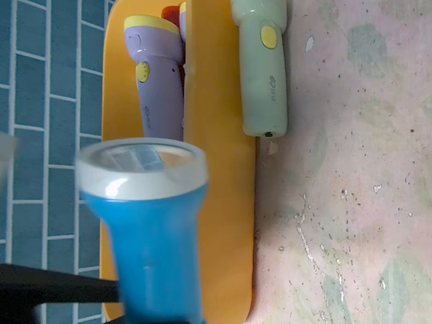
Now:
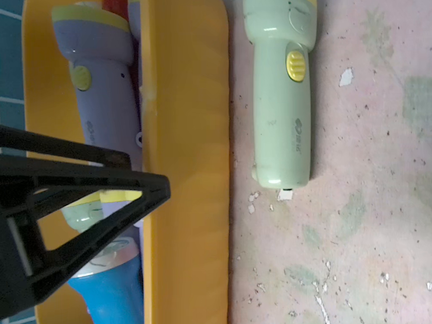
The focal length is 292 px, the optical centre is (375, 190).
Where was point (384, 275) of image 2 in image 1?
[343, 191]
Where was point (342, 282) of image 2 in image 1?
[315, 208]
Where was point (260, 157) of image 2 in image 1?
[245, 108]
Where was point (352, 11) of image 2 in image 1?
out of view
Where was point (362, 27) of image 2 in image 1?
[318, 3]
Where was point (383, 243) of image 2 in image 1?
[341, 165]
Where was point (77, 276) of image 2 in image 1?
hidden
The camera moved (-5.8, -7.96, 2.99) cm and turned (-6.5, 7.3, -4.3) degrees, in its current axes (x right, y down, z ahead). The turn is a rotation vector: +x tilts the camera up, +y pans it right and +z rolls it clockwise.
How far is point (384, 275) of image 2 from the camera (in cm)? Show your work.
In image 1: (343, 191)
Lens distortion: small, but non-square pixels can throw off triangulation
Depth: about 19.1 cm
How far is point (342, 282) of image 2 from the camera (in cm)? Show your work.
In image 1: (315, 208)
Lens distortion: small, but non-square pixels can throw off triangulation
Depth: about 20.7 cm
